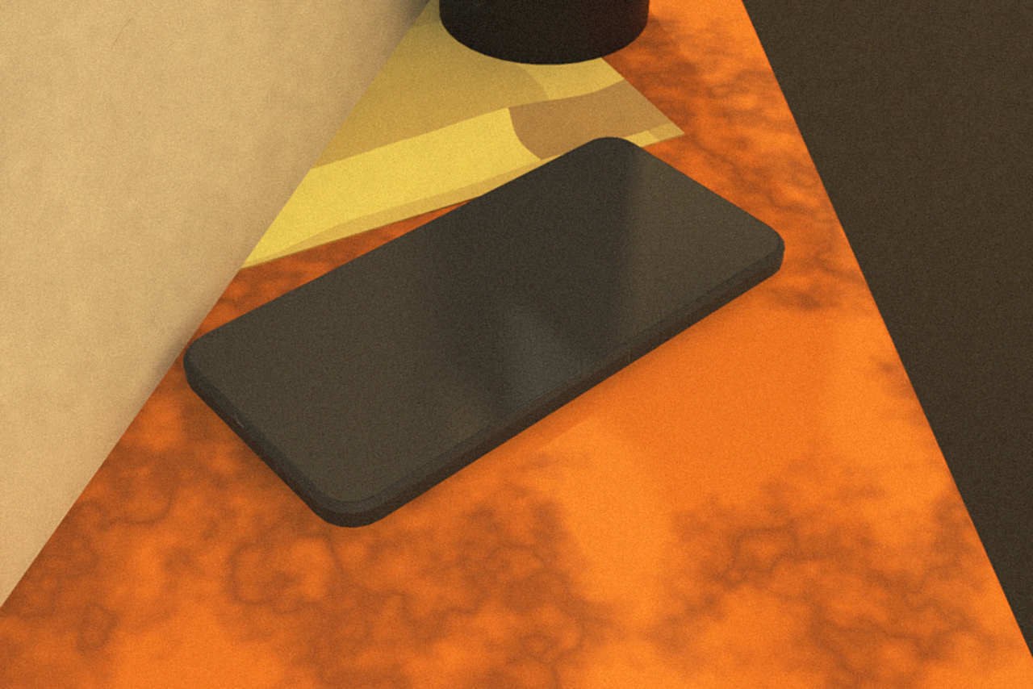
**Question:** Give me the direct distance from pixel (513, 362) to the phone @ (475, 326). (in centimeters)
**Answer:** Looks like 1.7 cm.

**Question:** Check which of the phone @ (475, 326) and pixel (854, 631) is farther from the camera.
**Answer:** The phone @ (475, 326), I'd say.

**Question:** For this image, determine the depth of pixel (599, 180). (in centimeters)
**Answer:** The depth is 40.6 cm.

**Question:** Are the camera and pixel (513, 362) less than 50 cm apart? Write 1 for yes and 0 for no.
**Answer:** 1

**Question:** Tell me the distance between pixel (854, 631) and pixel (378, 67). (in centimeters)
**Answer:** Straight line: 25.7 cm.

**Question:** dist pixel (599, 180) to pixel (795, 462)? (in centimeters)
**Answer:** Estimated: 11.4 cm.

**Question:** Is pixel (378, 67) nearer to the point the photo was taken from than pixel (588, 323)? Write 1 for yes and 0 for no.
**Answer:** 0

